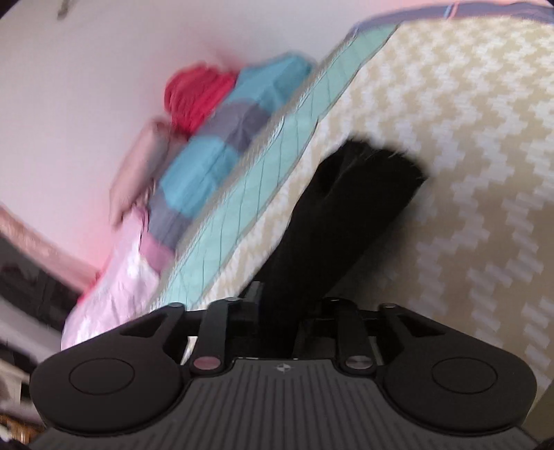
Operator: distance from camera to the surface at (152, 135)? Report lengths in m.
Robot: approx. 0.876 meters
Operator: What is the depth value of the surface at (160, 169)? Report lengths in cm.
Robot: approx. 99.4 centimeters
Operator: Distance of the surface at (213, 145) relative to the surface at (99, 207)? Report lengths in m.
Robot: approx. 0.881 meters
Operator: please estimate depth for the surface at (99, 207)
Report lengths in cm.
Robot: approx. 114.4 centimeters
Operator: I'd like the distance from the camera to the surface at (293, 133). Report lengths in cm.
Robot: approx. 28.3 centimeters
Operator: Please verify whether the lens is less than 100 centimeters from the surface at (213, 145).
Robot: yes
